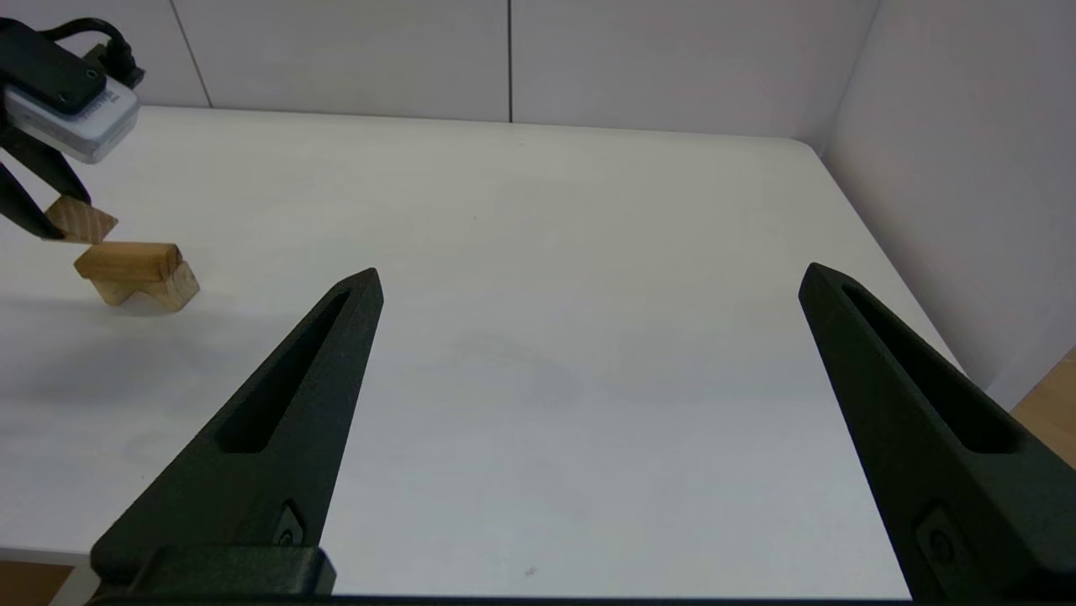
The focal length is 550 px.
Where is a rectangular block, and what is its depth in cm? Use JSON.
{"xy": [121, 262], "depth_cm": 40.0}
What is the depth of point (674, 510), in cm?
30.8
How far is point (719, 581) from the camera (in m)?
0.278
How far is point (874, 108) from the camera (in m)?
0.548
